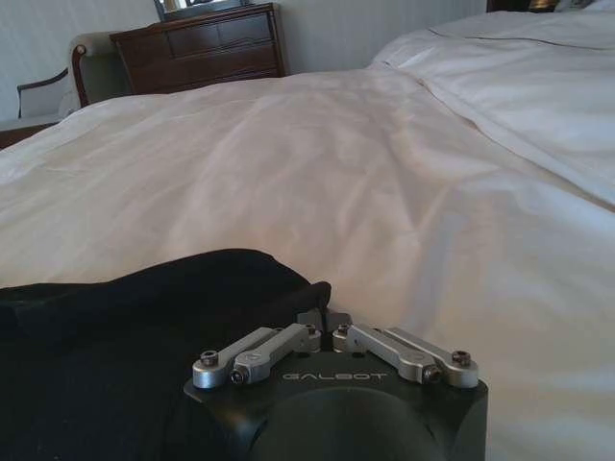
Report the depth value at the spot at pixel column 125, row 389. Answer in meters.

approximately 0.218 m

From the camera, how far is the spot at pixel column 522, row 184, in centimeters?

approximately 34.8 cm

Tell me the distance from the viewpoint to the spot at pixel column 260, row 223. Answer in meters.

approximately 0.387 m

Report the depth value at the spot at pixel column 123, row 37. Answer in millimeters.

approximately 2592 mm

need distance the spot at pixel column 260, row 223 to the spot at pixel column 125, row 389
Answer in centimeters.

approximately 20.6 cm

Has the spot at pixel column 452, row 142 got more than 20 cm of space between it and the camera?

yes

